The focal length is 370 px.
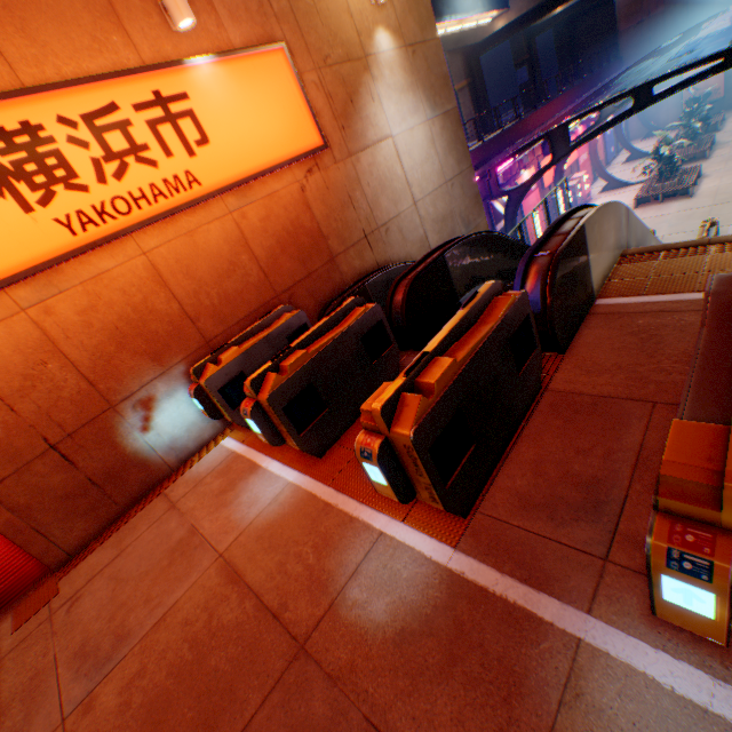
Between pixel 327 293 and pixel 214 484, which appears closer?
pixel 214 484

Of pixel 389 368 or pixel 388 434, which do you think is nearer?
pixel 388 434

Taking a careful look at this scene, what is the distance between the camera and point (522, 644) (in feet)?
6.91

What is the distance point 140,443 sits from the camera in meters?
5.18

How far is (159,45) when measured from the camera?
5039 millimetres

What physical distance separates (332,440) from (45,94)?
513 cm

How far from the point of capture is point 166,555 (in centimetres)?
404

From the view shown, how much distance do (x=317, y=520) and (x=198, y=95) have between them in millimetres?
5949

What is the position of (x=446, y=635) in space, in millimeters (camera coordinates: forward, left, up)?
(2301, -507, -1693)

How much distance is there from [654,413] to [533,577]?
1719 mm

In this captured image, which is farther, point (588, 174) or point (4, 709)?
point (588, 174)

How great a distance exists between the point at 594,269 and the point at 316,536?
14.8 ft

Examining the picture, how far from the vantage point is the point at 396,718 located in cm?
207

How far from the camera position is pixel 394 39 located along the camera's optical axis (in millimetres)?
8039

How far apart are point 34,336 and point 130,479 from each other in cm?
219

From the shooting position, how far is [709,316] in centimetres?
224

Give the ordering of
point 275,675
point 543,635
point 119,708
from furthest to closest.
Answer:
point 119,708 → point 275,675 → point 543,635

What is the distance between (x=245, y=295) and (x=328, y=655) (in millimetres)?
5095

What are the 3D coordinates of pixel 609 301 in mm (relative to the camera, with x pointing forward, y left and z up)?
(4535, -3012, 801)

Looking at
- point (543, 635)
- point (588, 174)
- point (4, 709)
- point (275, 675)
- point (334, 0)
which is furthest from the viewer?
point (588, 174)

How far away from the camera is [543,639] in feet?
6.84

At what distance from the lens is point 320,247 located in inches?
278

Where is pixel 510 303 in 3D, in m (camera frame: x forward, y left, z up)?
(3.24, -1.28, 0.55)
